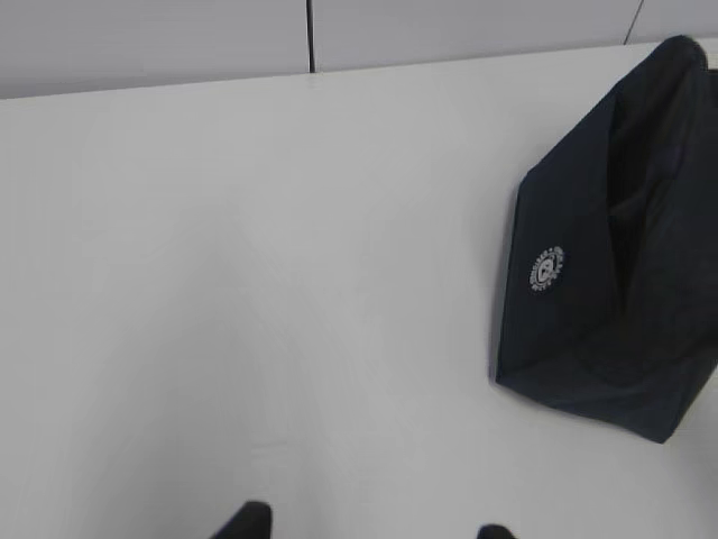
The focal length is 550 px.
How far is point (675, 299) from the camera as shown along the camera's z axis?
289 mm

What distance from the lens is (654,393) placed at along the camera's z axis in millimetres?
323

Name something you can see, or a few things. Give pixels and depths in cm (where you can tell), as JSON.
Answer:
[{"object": "round white logo", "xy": [546, 267]}, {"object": "bag", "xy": [616, 258], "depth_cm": 30.5}]

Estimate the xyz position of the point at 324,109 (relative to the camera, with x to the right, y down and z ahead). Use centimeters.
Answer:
(-3.6, -14.4, 54.0)

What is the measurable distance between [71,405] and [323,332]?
0.616 ft

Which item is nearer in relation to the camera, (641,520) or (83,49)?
(641,520)

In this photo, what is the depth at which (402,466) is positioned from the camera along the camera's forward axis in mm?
378

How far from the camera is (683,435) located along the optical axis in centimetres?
38.3

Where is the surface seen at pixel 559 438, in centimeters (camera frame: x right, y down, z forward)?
(13.7, 12.6, 38.4)

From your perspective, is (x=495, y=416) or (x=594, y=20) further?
(x=594, y=20)

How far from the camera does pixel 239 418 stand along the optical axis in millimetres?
397

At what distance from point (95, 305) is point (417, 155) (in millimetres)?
304

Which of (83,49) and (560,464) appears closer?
(560,464)

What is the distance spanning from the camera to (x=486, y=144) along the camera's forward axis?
1.718ft

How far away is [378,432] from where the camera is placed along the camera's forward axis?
39.0 cm

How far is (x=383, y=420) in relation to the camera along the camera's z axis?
0.395m

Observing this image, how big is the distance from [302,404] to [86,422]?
0.152 metres

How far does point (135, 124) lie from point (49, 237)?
0.434ft
